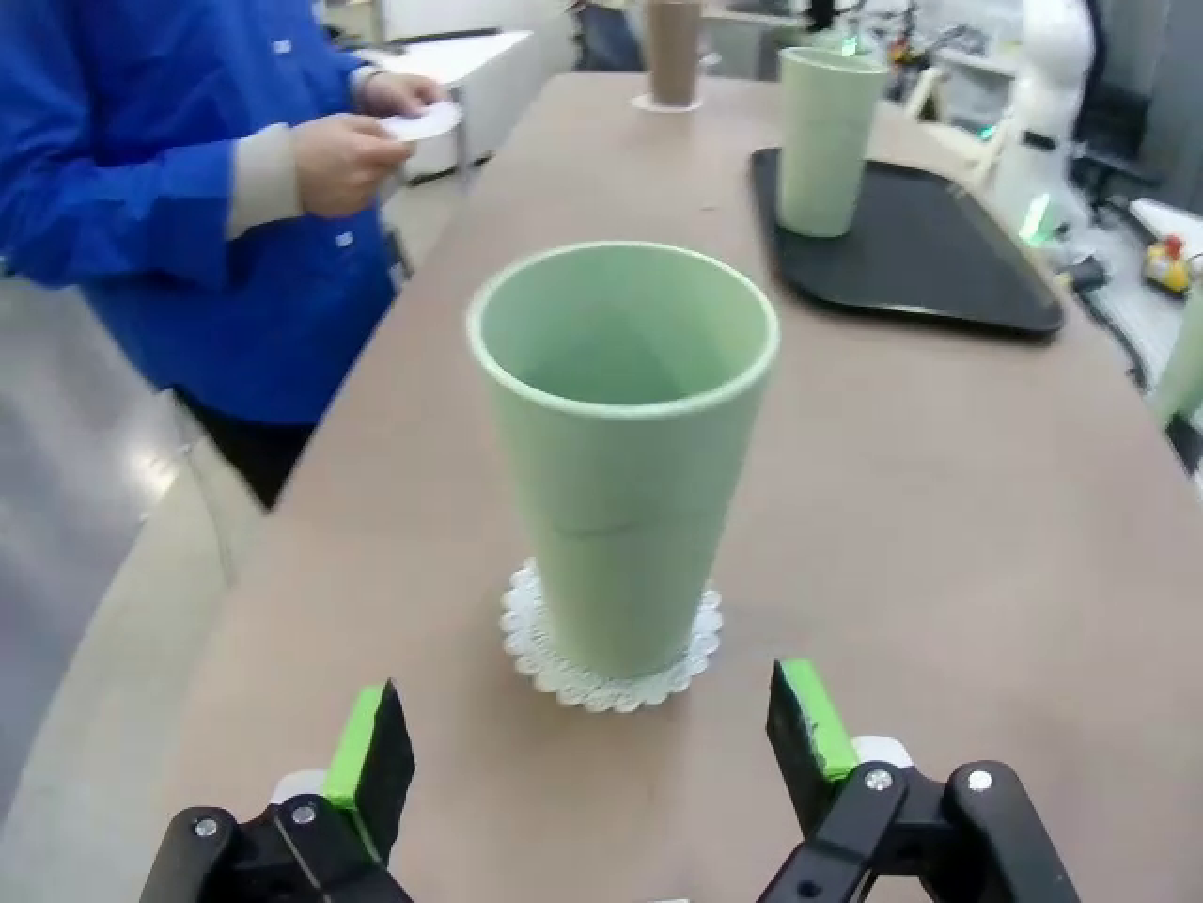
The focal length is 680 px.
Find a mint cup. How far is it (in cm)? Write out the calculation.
Location: (624, 352)
Opposite edges: (598, 243), (698, 599)
Span in the image = sqrt((698 - 598)^2 + (599 - 243)^2) = 370 px
True span: about 12.5 cm
Depth = focal length * true span / span in the image = 680 * 12.5 / 370 = 23.0 cm
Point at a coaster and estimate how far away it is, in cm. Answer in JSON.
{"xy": [574, 685], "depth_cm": 26.8}
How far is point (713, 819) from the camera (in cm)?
22.9
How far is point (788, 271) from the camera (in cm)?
49.1
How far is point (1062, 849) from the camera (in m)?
0.202
